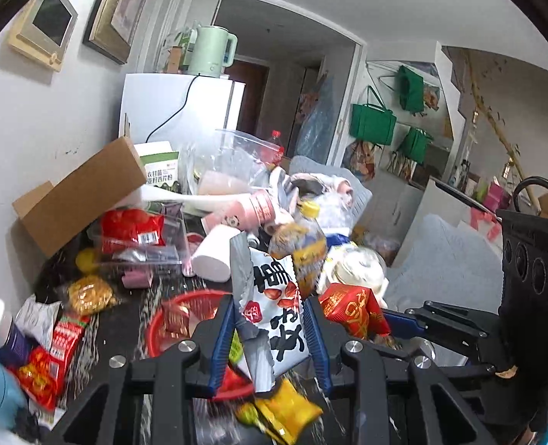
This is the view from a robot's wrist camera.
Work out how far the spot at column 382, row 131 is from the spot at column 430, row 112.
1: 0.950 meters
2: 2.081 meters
1: 0.950 meters
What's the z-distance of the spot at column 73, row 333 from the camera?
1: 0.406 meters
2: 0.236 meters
2: 0.236 meters
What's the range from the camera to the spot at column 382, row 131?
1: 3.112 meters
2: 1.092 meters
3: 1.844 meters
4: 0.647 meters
3: 1.844 meters
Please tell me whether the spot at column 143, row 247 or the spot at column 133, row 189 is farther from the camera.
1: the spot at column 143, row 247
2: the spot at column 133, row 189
1: the spot at column 143, row 247
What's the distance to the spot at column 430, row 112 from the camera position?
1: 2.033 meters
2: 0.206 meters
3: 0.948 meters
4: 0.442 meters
1: 2.033 meters
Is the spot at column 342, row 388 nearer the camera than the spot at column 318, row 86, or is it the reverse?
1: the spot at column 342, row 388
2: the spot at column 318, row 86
1: the spot at column 342, row 388
